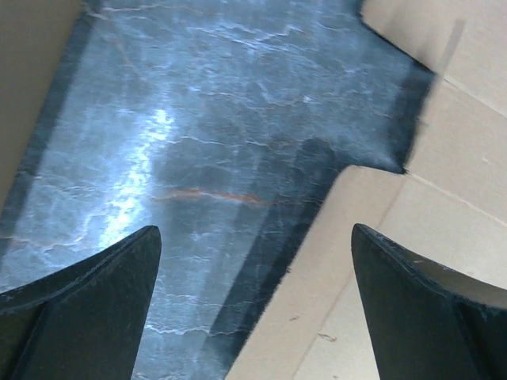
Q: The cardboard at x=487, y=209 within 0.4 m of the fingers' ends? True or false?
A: true
